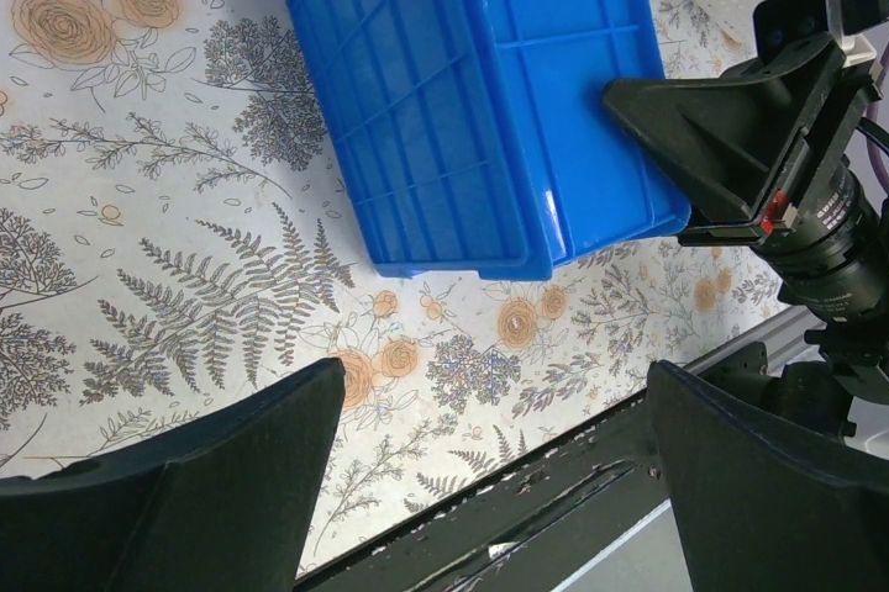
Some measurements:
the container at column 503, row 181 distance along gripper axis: 0.078 m
